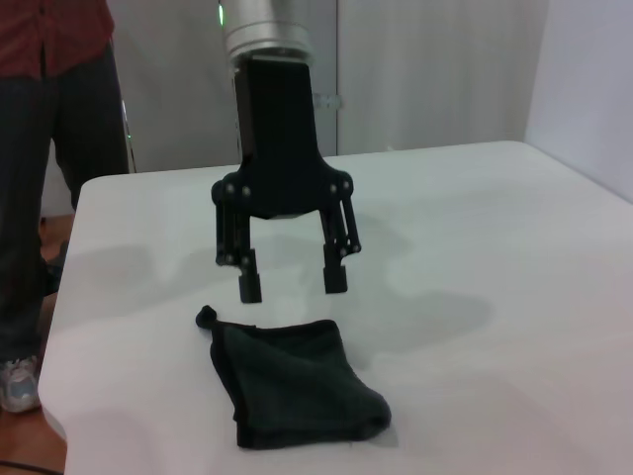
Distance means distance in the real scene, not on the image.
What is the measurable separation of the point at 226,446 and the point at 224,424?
19 millimetres

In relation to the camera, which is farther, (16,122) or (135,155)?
(135,155)

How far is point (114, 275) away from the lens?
0.525 metres

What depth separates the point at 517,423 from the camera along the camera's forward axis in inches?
14.92

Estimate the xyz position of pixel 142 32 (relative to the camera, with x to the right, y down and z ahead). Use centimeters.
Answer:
(-52.9, -61.0, 177.5)

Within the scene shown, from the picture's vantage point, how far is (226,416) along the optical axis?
0.382 metres

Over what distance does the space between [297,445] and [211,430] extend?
5.5 centimetres

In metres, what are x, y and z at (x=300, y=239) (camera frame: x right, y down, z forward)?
(-0.022, 0.000, 0.585)

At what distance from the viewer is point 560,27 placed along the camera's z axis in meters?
0.732

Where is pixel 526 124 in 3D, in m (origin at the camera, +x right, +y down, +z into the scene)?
(0.275, -0.156, 0.813)

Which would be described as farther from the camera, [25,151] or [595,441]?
[25,151]

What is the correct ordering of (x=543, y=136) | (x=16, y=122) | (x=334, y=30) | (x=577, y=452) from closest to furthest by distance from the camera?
(x=577, y=452)
(x=543, y=136)
(x=16, y=122)
(x=334, y=30)

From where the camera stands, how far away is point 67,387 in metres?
0.403

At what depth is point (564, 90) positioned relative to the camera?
736 millimetres

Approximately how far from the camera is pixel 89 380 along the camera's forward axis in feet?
1.343

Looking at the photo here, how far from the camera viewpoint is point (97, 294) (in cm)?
50.0

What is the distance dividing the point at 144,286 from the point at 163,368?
0.365 ft

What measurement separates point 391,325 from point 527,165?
0.384 metres

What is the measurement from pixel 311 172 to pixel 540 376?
0.705 ft

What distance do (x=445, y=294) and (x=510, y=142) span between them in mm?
393

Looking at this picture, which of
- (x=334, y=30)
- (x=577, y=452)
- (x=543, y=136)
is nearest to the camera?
(x=577, y=452)

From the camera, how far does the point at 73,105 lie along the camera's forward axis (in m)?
1.279

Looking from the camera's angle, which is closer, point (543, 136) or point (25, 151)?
point (543, 136)
